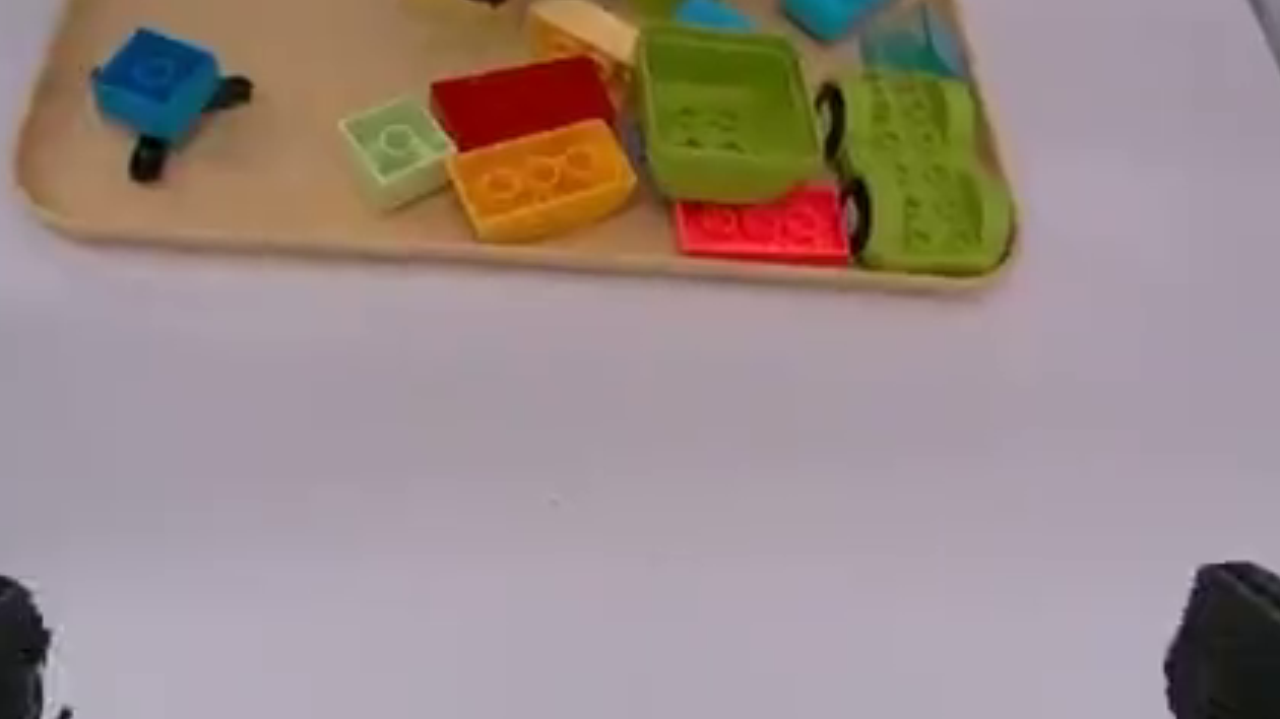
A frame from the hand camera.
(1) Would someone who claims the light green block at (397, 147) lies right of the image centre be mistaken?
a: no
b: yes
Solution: b
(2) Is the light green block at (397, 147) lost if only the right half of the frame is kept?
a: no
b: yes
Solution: b
